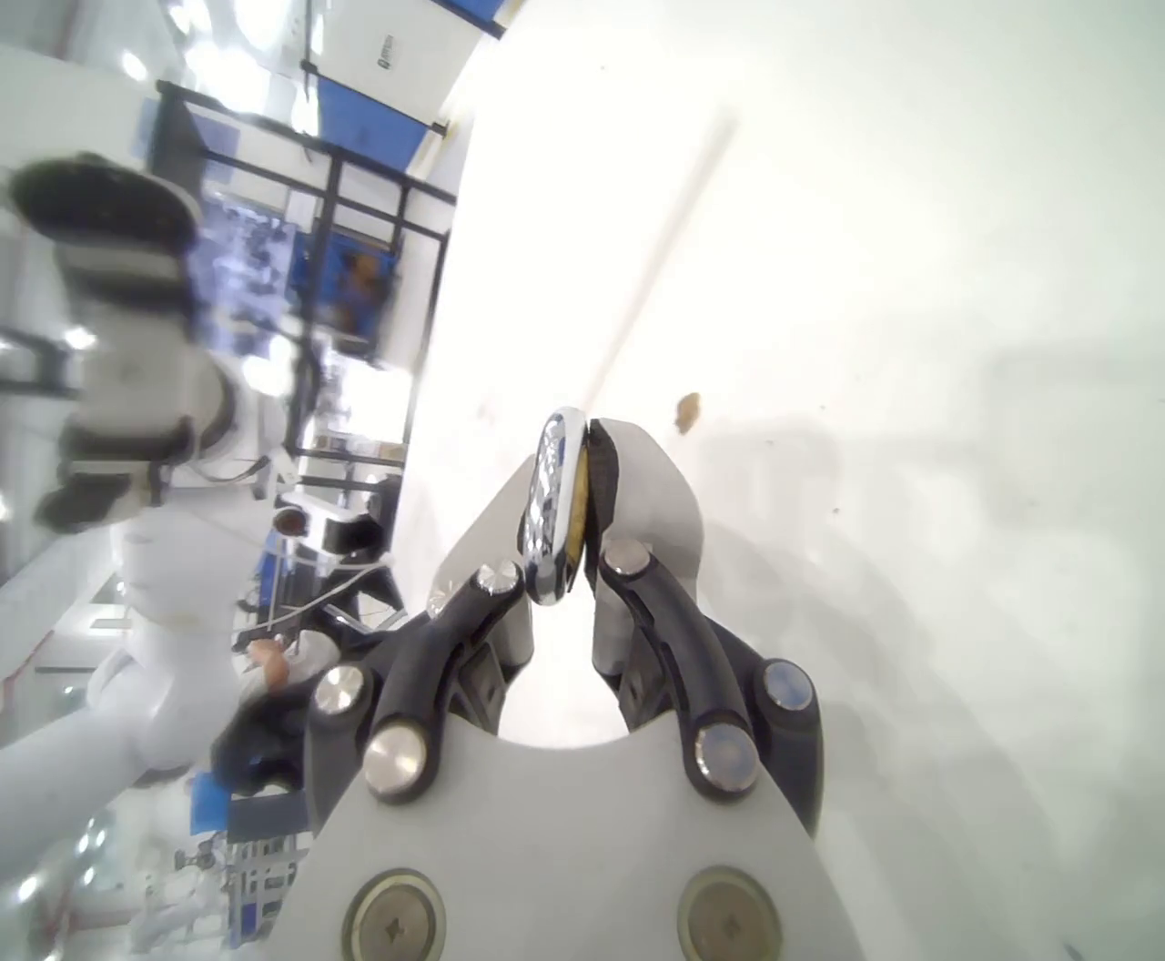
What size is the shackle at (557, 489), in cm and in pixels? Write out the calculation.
Physical size ≈ 4.4 cm
Endpoints: (542, 604), (568, 407)
Size in pixels = √((568 - 542)² + (604 - 407)²) = 199 px
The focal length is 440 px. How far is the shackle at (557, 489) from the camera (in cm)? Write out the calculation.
Distance from the camera = focal length × physical size / size in pixels = 440 × 4.4 / 199 = 9.7 cm
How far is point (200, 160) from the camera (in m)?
0.994
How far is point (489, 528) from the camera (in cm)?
9.6
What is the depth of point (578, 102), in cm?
26.0
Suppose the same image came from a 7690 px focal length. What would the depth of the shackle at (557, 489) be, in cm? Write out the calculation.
Distance from the camera = focal length × physical size / size in pixels = 7690 × 4.4 / 199 = 170.0 cm
